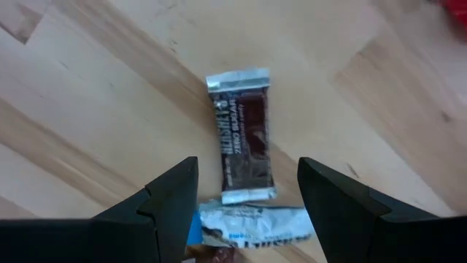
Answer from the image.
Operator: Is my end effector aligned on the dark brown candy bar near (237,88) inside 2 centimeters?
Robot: No.
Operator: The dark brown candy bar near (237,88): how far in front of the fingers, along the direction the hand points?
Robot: In the gripper's forward direction, the gap from the tips to the dark brown candy bar near (237,88) measures 0.024 meters.
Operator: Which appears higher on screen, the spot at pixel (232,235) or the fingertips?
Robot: In the photo, the fingertips appear higher than the spot at pixel (232,235).
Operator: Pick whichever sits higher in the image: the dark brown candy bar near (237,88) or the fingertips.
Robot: In the image, the dark brown candy bar near (237,88) appears higher than the fingertips.
